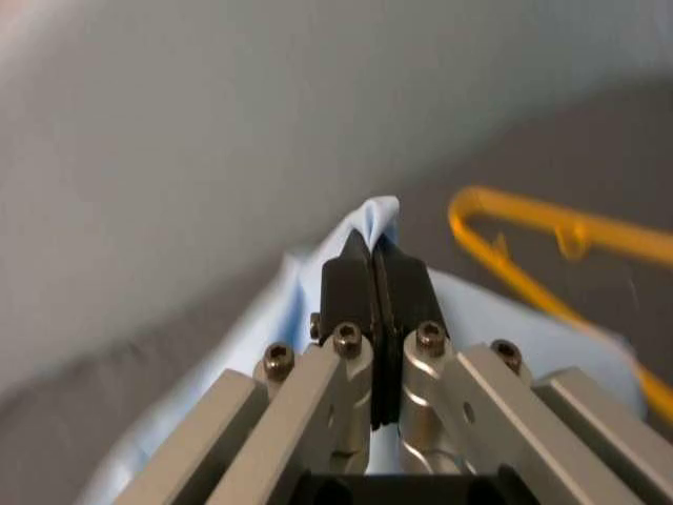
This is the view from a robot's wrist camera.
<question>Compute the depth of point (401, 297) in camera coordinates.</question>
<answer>11.3 centimetres from the camera.</answer>
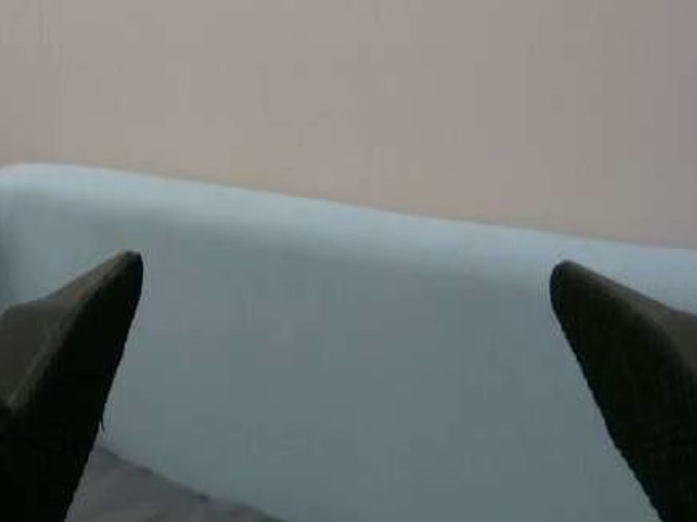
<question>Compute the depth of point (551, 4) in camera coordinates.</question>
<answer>66.7 centimetres from the camera.</answer>
